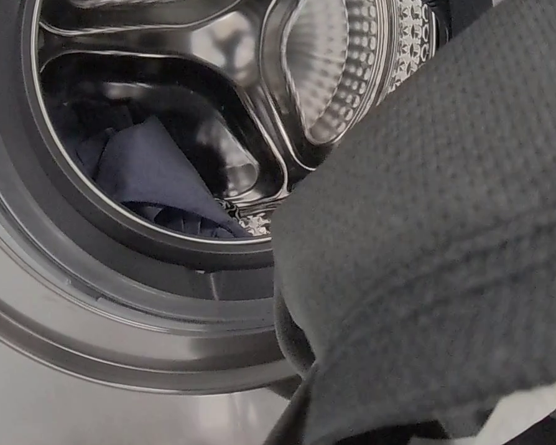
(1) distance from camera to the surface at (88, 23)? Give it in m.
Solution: 0.326
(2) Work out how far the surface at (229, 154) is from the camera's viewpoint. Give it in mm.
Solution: 476
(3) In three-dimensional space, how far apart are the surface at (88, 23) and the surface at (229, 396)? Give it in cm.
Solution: 42.3
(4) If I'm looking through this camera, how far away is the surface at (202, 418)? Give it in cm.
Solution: 27.0
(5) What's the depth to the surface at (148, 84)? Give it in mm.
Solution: 391
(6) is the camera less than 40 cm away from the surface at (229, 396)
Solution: yes
